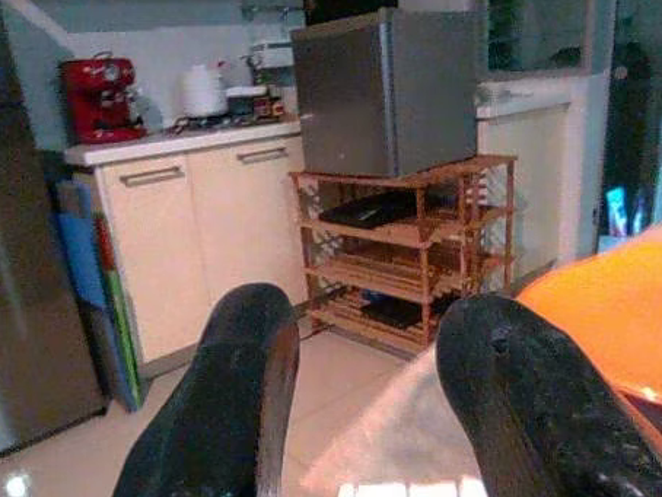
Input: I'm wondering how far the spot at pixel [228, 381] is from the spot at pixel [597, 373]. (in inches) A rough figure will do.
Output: 2 inches
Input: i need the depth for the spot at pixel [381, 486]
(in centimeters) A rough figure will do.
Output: 36 centimeters
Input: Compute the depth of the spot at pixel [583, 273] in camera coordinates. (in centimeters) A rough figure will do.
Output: 40 centimeters
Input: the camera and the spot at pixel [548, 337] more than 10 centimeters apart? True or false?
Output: false
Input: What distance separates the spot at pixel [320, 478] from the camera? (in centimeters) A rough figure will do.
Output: 38 centimeters
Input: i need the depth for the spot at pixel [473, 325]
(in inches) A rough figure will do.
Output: 4 inches
